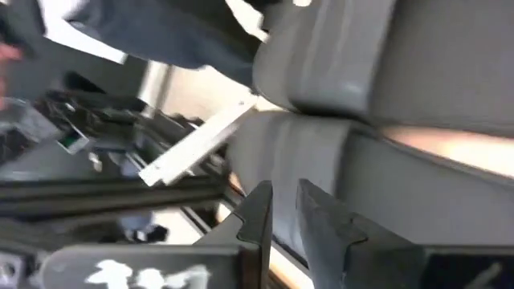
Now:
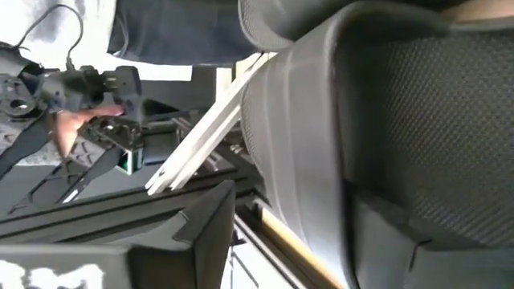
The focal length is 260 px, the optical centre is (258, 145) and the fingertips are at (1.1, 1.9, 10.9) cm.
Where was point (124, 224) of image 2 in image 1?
[117, 207]
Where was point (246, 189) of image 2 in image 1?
[215, 194]
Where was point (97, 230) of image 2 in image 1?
[91, 209]
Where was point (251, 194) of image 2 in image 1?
[219, 199]
